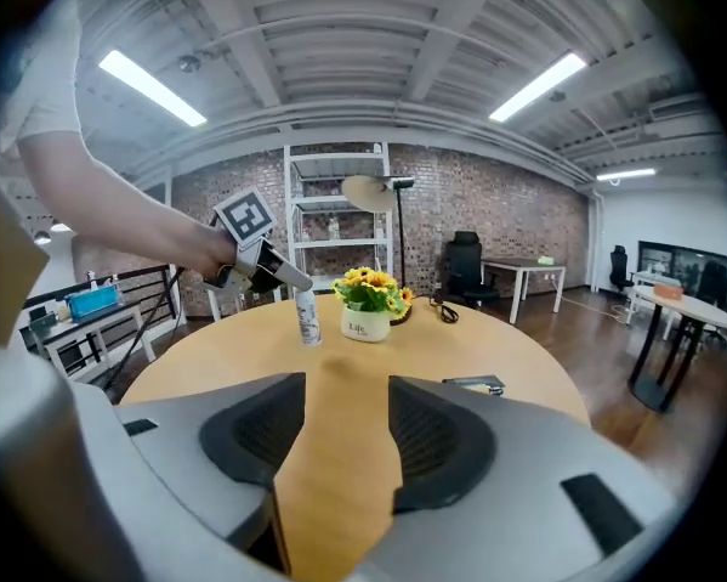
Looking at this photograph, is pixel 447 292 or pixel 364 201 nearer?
pixel 364 201

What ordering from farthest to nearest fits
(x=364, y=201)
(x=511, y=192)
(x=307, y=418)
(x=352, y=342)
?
1. (x=511, y=192)
2. (x=364, y=201)
3. (x=352, y=342)
4. (x=307, y=418)

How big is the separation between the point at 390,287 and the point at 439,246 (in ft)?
7.752

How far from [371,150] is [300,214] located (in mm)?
1302

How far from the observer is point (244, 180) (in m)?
1.953

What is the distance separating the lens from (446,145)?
211.6 cm

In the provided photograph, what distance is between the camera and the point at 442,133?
2.060 meters

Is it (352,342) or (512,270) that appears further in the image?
(512,270)

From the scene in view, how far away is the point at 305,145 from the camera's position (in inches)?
76.96

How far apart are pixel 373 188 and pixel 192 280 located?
3140 mm

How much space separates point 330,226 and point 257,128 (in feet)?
5.236

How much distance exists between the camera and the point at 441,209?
2.343 meters

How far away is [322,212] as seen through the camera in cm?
219.1

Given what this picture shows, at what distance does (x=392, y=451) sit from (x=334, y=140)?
9.239 feet

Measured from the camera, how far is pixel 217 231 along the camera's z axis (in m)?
0.211

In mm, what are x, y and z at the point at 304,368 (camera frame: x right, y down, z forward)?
(-120, 160, 349)

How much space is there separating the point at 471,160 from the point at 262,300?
3.731 metres

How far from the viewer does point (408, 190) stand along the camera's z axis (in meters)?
2.247

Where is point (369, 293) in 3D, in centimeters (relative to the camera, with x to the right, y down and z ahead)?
(1.4, 0.5, 41.6)

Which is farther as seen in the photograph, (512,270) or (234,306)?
(512,270)

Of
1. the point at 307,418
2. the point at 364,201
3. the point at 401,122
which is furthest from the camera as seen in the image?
the point at 401,122

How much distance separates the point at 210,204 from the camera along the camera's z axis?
1.951 metres

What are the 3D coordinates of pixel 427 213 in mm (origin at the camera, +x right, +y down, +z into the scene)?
(892, -1057, 2338)
